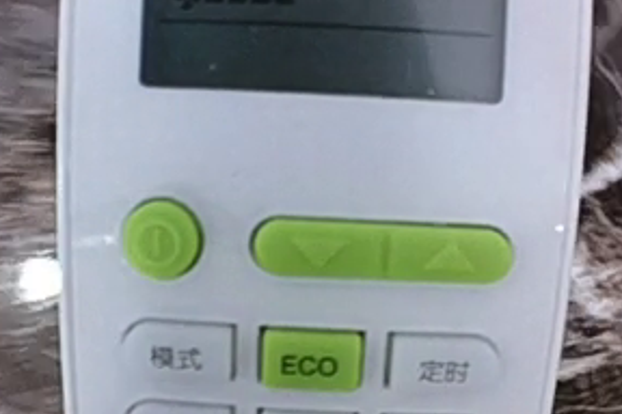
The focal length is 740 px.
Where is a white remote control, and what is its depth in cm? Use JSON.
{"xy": [325, 57], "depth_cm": 7.1}
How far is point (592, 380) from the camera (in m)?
0.162
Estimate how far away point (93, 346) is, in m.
0.077
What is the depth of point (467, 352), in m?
0.075
